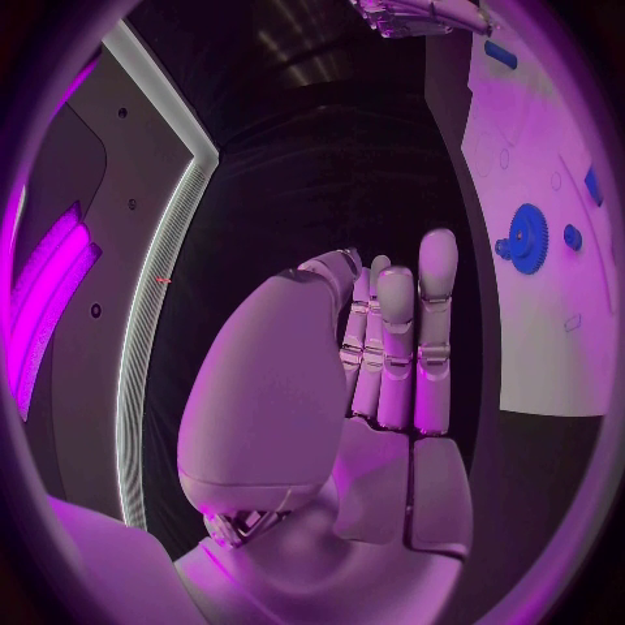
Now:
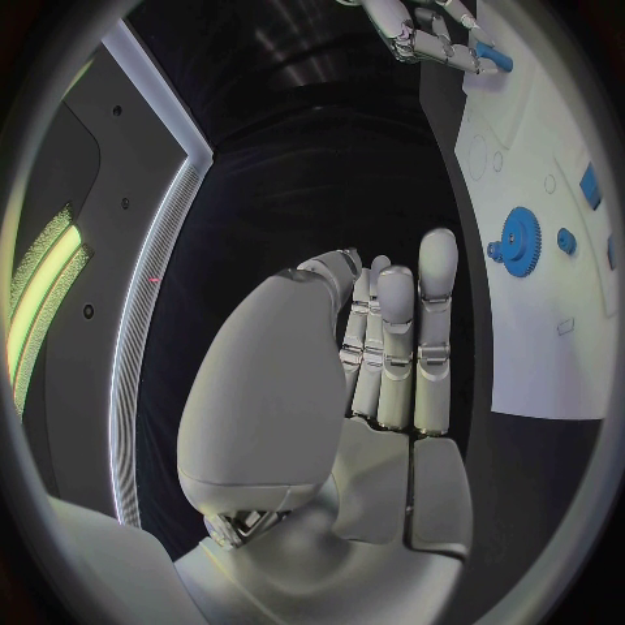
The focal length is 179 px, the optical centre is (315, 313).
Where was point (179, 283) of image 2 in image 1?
[185, 283]
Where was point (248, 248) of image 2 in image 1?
[254, 247]
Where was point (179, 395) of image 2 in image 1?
[185, 394]
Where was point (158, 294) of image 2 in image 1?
[164, 295]
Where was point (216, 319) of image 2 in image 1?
[223, 319]
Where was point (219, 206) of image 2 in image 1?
[225, 206]
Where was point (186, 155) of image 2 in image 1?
[192, 156]
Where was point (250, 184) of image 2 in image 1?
[256, 184]
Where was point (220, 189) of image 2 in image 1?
[226, 189]
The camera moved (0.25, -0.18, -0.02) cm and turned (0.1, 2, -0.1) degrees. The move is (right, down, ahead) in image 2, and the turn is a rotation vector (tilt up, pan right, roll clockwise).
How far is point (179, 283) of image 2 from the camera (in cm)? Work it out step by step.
In image 1: (185, 283)
Lens distortion: too large to triangulate
Depth by eye ≈ 98.6 cm
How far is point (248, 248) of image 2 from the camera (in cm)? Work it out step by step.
In image 1: (254, 247)
Lens distortion: too large to triangulate
Depth by eye ≈ 84.4 cm
